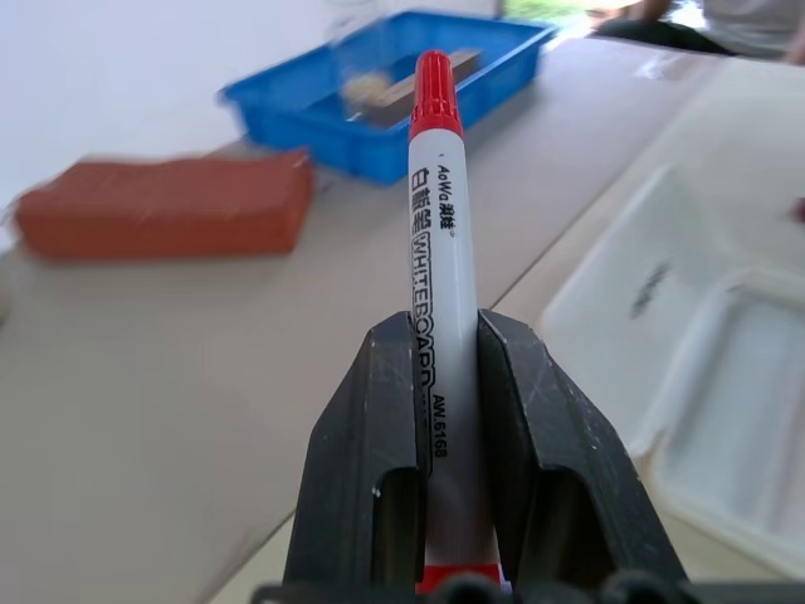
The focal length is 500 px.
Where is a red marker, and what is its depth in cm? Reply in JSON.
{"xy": [459, 546], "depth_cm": 7.5}
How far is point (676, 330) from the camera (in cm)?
29.9
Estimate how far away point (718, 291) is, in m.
0.333
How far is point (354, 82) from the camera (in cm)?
54.0
